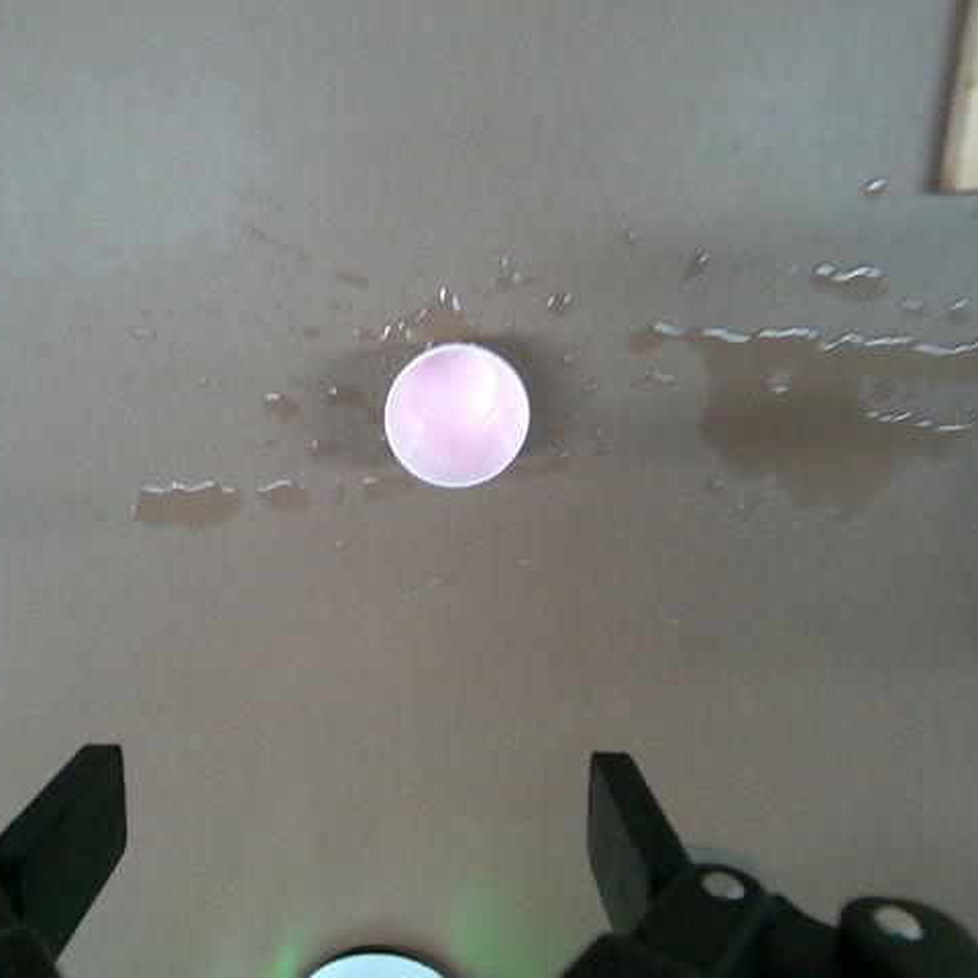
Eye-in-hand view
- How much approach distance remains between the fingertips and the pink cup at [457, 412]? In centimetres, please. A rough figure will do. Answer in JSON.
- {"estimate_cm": 28}
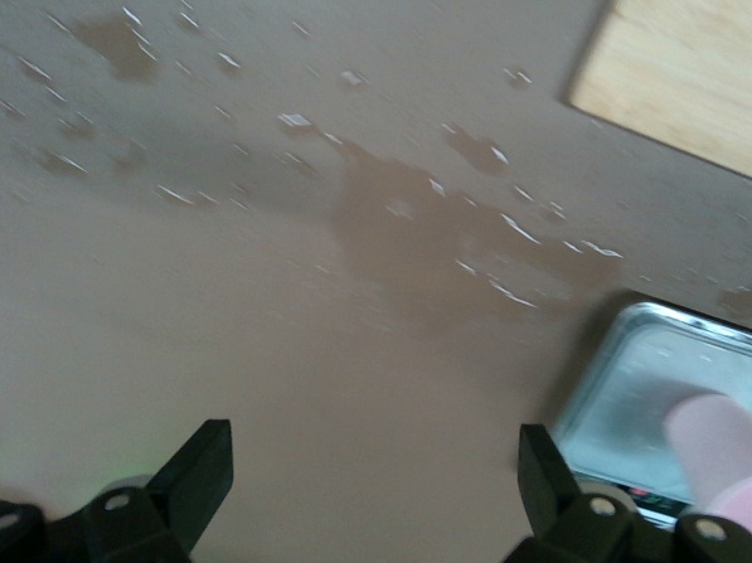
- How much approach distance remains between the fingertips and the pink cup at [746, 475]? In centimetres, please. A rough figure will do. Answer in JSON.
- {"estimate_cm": 11}
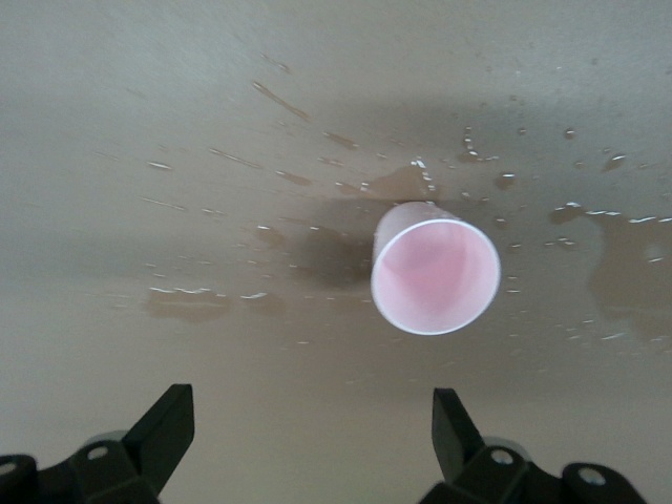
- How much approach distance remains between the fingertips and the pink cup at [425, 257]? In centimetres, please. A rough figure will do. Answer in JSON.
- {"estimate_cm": 17}
